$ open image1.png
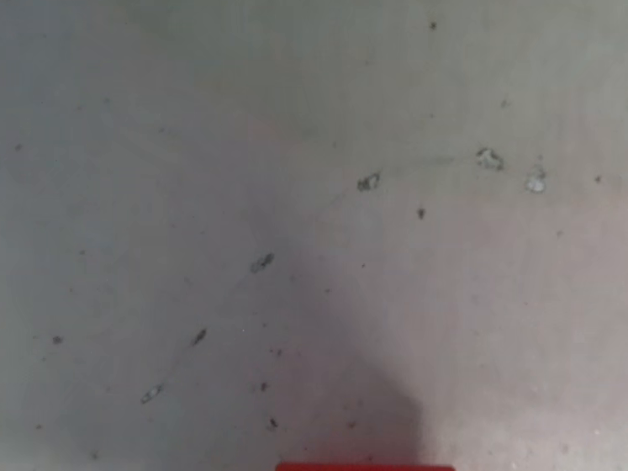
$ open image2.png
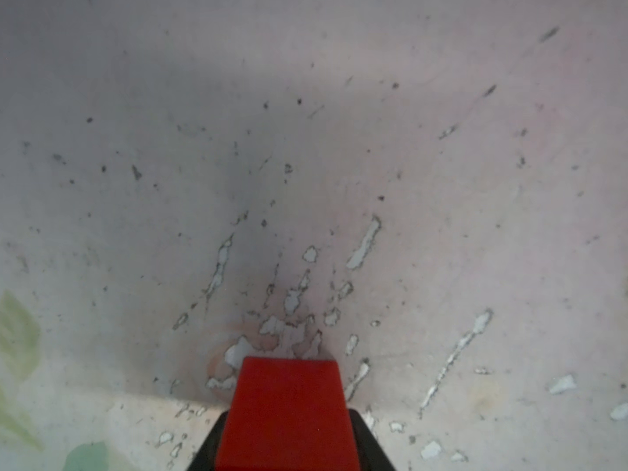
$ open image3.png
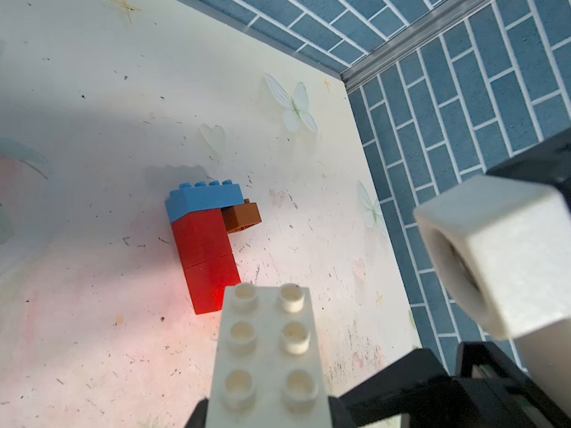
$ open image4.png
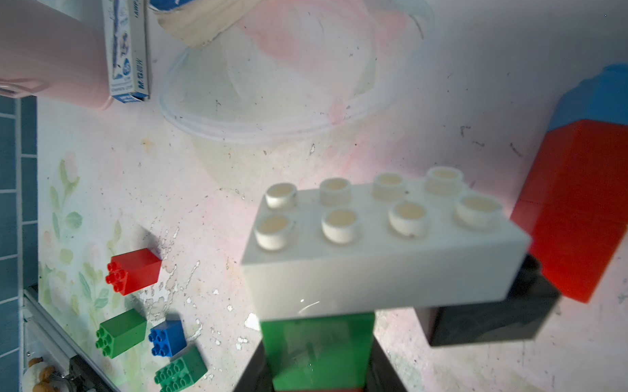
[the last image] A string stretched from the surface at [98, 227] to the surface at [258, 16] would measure 36.6 centimetres.
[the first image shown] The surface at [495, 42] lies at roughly 9.2 centimetres from the camera.
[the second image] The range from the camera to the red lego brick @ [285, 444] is 6.7 centimetres.
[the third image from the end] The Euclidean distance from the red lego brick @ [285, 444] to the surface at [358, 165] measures 6.9 centimetres.
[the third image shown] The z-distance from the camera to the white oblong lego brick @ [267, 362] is 8.7 centimetres.
